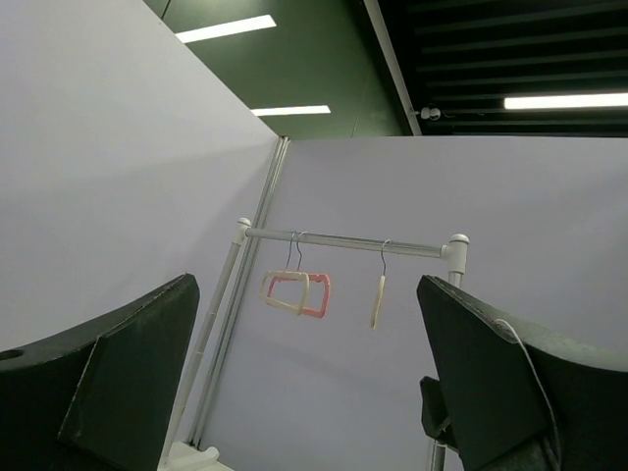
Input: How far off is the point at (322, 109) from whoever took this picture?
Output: approximately 276 centimeters
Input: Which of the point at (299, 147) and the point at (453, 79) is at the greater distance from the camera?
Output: the point at (453, 79)
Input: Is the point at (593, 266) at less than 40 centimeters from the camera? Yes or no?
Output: no
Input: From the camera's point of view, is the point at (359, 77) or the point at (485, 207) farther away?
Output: the point at (359, 77)
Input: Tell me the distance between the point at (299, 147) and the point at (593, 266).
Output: approximately 85 centimeters
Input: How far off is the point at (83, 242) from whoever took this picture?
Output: approximately 73 centimeters
